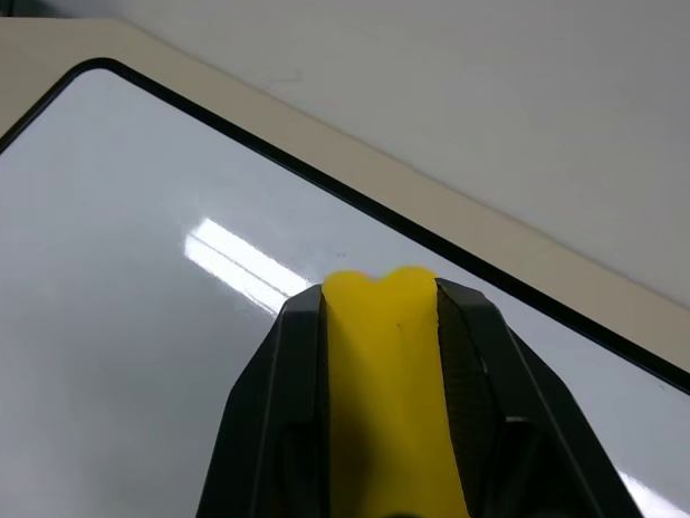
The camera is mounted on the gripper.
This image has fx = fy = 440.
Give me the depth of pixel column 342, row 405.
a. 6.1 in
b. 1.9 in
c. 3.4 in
c
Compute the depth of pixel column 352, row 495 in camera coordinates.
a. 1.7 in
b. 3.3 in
b
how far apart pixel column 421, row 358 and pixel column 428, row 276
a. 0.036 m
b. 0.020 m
b
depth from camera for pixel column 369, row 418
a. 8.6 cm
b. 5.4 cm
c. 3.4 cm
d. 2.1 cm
a
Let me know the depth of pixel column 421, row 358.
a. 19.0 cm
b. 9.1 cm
b
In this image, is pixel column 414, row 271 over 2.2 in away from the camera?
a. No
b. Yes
b
